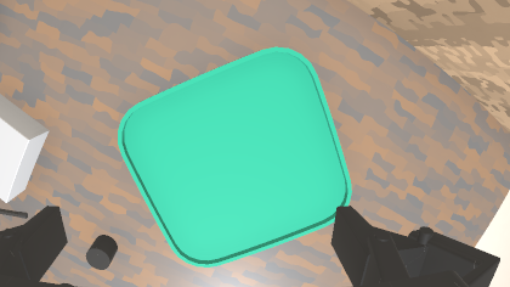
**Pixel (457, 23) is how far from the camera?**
About 22 centimeters

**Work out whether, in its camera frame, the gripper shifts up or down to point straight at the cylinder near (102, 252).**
Down

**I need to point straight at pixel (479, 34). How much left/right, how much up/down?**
23 centimeters right and 9 centimeters up

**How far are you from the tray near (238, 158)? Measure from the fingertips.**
About 28 centimeters

